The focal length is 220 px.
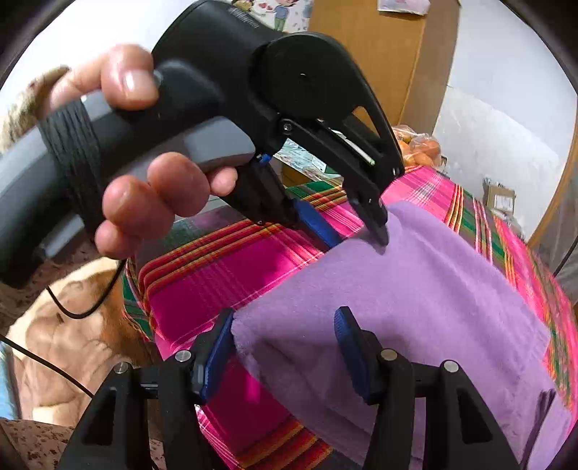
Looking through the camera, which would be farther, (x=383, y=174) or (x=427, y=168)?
(x=427, y=168)

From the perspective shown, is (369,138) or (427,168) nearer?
(369,138)

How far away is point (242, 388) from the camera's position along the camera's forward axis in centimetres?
8.9

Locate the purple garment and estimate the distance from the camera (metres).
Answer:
(415, 299), 0.135 metres

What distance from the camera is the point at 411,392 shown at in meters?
0.048

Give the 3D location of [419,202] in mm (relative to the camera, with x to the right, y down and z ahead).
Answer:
(201, -77, 284)

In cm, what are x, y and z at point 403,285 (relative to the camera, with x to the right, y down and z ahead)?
(8.4, 2.2, 14.2)

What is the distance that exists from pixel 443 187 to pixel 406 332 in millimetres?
445

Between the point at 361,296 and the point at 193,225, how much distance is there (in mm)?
138

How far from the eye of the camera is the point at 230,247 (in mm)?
159

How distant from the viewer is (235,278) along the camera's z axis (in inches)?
5.47

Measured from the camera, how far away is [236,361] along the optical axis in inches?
3.87

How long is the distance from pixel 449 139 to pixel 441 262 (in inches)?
58.67

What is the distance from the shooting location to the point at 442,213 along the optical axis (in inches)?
10.94

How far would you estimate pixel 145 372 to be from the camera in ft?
0.201

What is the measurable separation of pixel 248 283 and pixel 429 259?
152 millimetres

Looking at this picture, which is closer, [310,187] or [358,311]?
[358,311]

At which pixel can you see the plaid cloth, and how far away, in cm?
(231, 268), 14.4 cm

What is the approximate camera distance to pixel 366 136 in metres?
0.100

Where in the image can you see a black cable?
(88, 312)
